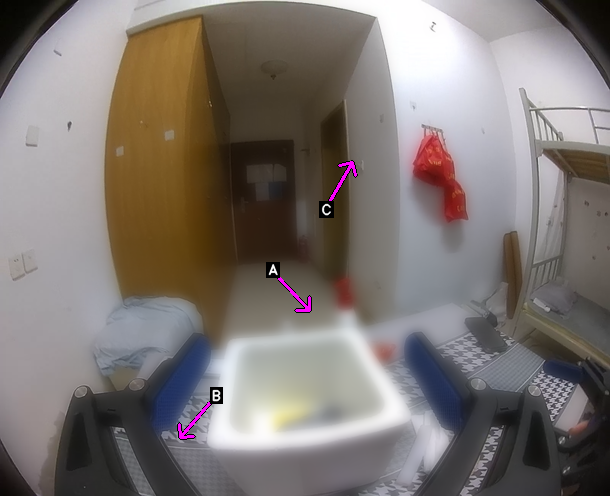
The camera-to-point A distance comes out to 2323 millimetres.
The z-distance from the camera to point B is 270 millimetres.
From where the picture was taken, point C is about 1923 millimetres away.
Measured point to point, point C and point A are 1470 millimetres apart.
